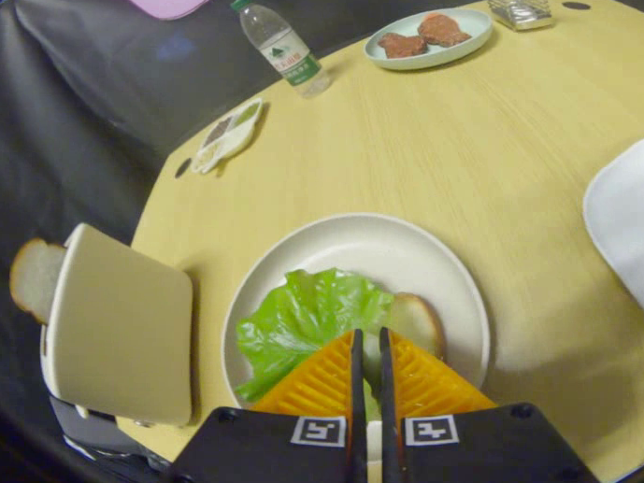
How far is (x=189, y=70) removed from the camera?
64.2 centimetres

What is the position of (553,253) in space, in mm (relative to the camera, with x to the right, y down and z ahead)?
(150, 13, 159)

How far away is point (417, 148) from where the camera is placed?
0.913 ft

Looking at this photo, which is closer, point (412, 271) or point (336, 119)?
point (412, 271)

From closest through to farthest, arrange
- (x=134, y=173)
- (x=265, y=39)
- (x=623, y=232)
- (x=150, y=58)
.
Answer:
1. (x=623, y=232)
2. (x=265, y=39)
3. (x=150, y=58)
4. (x=134, y=173)

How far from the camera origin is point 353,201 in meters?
0.28

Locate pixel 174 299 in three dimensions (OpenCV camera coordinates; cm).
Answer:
(-16.5, 7.5, 30.7)

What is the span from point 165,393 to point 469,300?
28.8 centimetres

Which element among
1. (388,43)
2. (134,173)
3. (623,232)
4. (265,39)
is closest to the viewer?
(623,232)

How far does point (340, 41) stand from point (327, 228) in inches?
25.15

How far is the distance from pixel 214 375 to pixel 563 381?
0.29 meters

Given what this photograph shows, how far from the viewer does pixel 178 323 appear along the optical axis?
29.5 centimetres

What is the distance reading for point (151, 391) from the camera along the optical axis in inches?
8.84

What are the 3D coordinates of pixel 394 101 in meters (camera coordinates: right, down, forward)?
(0.086, -0.201, 0.339)

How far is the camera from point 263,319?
20.9cm

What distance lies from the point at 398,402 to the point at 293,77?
1.624ft

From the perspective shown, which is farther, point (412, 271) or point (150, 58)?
point (150, 58)

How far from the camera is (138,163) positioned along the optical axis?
830 mm

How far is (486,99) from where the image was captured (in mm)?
259

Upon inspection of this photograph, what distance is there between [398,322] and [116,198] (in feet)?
3.06

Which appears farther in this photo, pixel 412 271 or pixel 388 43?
pixel 388 43

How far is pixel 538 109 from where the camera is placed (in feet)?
0.71

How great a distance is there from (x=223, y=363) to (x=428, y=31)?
1.835 feet
